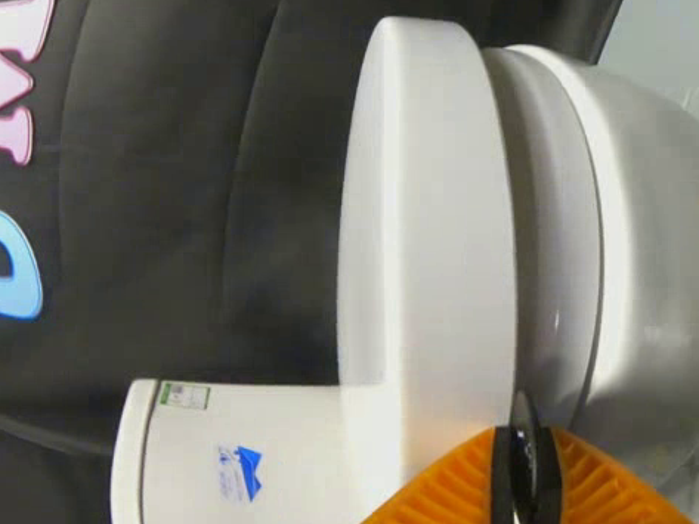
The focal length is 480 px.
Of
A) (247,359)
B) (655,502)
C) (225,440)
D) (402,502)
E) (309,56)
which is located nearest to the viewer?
(655,502)

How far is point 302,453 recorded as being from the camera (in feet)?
1.673

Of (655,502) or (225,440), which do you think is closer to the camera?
(655,502)

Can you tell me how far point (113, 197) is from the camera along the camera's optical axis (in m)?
0.855

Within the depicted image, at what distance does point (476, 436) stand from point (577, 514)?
0.049m

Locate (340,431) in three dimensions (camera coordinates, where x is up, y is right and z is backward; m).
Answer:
(-0.223, -0.023, -0.538)

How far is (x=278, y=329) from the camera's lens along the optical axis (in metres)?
1.061

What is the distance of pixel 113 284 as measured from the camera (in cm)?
93.8

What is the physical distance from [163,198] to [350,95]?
41.1cm

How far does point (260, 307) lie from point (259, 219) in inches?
8.81

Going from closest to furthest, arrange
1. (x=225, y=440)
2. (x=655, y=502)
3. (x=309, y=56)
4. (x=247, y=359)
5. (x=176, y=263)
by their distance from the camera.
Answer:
(x=655, y=502)
(x=225, y=440)
(x=309, y=56)
(x=176, y=263)
(x=247, y=359)

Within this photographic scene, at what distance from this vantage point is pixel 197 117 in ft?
2.653

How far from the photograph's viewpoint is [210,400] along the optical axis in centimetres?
59.0

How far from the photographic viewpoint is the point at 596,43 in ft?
2.544

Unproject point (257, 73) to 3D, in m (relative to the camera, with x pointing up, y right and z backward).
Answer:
(0.361, -0.183, -0.782)

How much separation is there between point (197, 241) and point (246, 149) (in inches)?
8.79

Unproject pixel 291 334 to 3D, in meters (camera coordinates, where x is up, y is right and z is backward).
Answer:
(-0.181, -0.135, -1.071)

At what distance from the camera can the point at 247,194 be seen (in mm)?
895

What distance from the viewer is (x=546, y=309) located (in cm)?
13.2

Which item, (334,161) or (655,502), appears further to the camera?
(334,161)

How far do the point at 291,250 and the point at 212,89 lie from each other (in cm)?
38.4

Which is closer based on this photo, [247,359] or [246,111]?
[246,111]

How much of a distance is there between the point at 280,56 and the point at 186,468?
0.712 m
